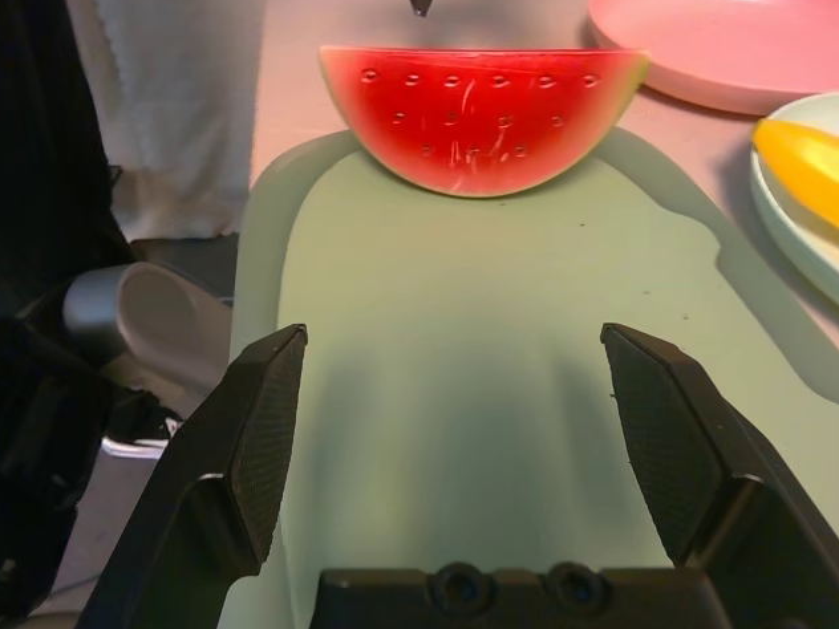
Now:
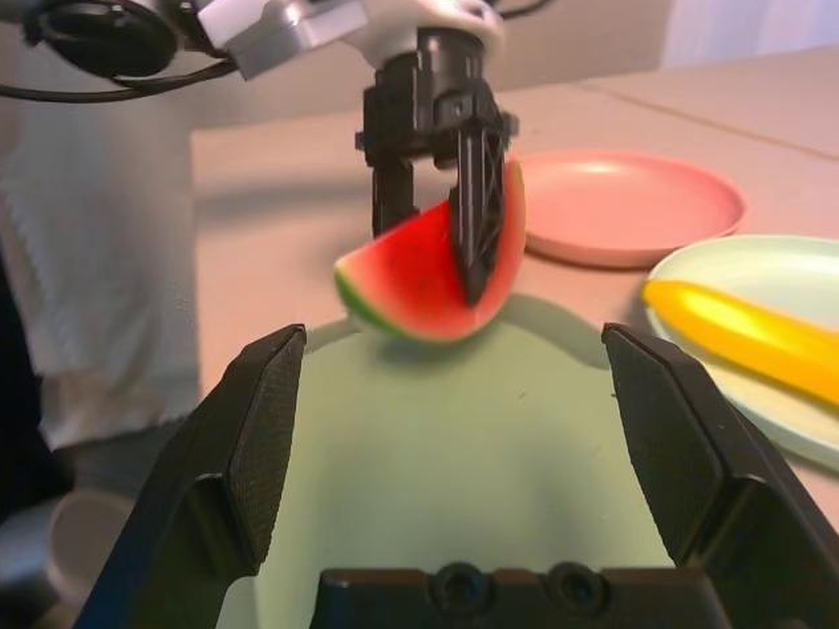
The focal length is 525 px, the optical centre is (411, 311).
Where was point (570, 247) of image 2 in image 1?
[678, 79]
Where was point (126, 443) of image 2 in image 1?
[194, 248]
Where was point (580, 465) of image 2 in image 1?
[631, 298]
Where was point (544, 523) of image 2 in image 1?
[579, 343]
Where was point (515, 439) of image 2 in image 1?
[568, 263]
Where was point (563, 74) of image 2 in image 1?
out of view
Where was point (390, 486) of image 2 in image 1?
[431, 283]
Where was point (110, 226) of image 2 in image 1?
[187, 19]
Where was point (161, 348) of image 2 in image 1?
[230, 160]
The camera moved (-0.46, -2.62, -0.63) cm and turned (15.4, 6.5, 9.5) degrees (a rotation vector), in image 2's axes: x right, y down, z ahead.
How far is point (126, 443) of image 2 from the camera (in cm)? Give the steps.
In image 1: (194, 248)
Lens distortion: small
Corrected for the turn = (194, 248) rotated by (-15.4, -6.5, -9.5) degrees = (121, 435)
Disparity in y = 435 − 443 = -8 px, too small to triangulate
Estimated depth ≈ 115.0 cm
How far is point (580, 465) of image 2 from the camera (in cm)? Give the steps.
In image 1: (631, 298)
Lens distortion: small
Corrected for the turn = (631, 298) rotated by (-15.4, -6.5, -9.5) degrees = (574, 408)
Disparity in y = 408 − 465 = -57 px
Pixels from centre = 408 − 311 = 97 px
Depth = (focal length × move down − pixels from centre × move ahead) ÷ disparity = (525 × (-2.62) − 97 × (-0.63)) ÷ (-57) = (-1375.5 − (-61.11)) ÷ (-57) = -1314.39 ÷ (-57) = 23.1 cm
